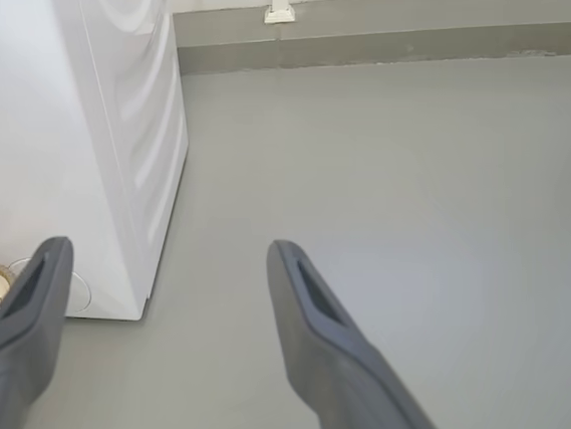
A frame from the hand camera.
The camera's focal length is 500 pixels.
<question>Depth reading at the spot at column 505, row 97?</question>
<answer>Approximately 104.5cm</answer>
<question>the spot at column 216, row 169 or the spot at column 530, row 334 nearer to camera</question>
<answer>The spot at column 530, row 334</answer>
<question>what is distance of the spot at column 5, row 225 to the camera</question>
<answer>Approximately 49.3cm</answer>
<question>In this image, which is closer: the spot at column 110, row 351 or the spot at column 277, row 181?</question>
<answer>The spot at column 110, row 351</answer>
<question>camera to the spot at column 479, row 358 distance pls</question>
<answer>Approximately 60.3cm</answer>
